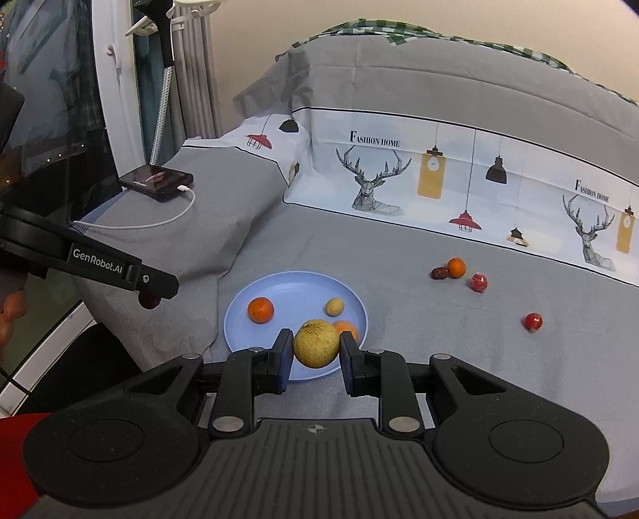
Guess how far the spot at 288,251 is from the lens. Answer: 0.571 metres
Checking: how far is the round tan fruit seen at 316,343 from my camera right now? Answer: 0.126 metres
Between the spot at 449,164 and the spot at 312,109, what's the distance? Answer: 0.381 metres
